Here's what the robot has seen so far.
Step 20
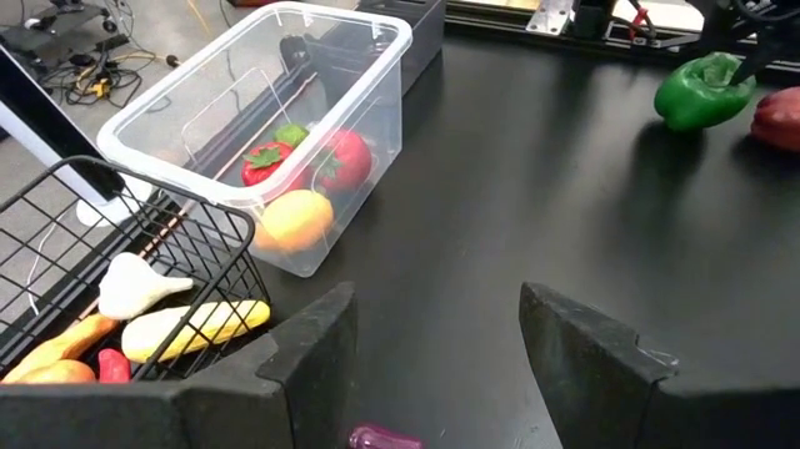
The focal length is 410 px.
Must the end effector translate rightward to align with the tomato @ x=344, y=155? no
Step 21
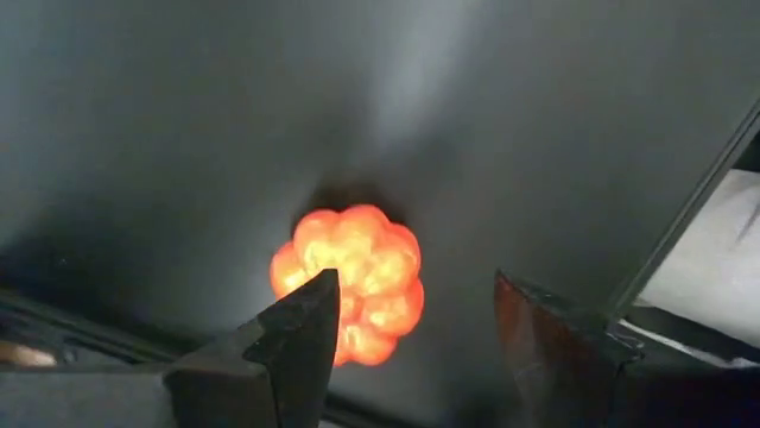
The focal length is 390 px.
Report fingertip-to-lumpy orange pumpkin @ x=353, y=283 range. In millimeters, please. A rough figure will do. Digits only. 72
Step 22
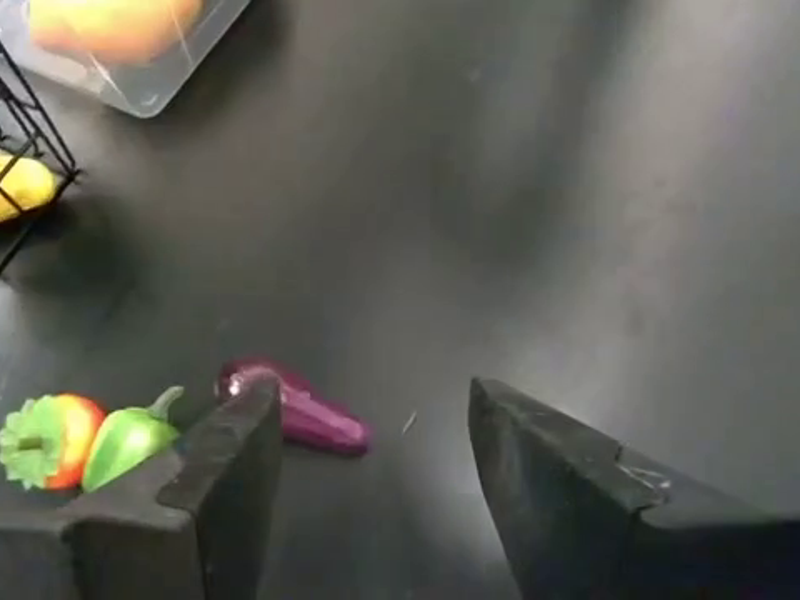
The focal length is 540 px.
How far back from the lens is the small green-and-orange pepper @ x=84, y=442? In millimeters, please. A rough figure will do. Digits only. 184
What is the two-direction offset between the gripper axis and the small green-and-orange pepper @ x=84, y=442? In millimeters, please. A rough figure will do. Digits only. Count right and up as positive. [-94, -52]
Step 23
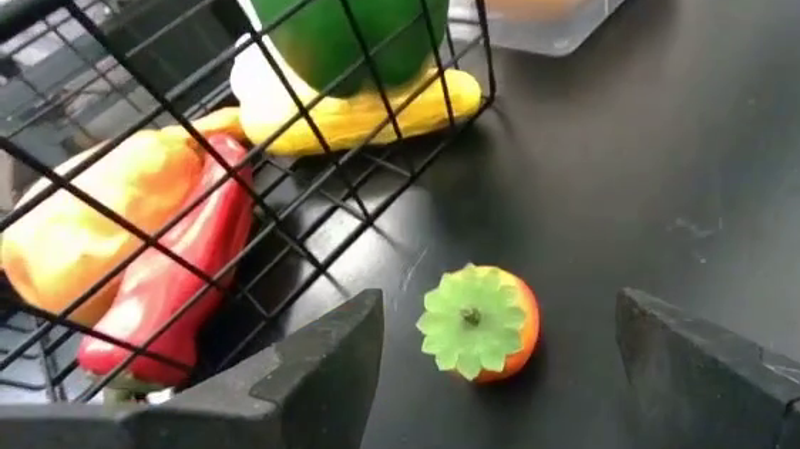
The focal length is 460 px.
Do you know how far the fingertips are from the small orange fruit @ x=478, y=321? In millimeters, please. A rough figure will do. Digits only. 17
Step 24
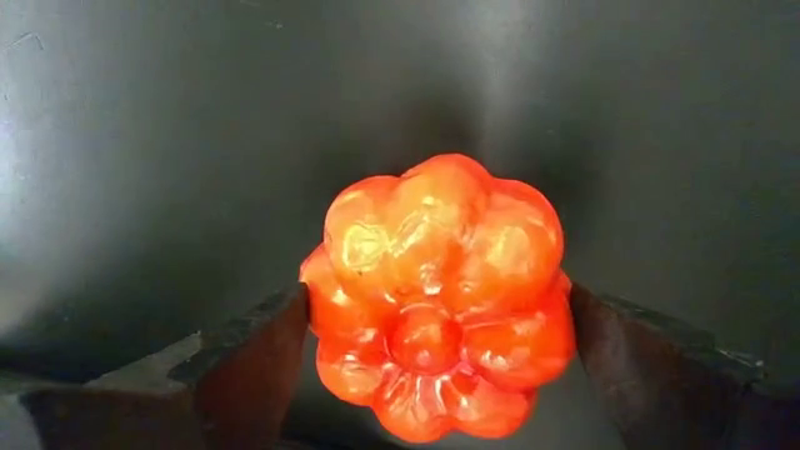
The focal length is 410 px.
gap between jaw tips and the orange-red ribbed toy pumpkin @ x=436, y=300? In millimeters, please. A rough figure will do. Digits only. 12
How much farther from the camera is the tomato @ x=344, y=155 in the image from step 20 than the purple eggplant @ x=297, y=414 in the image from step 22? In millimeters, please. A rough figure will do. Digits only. 181
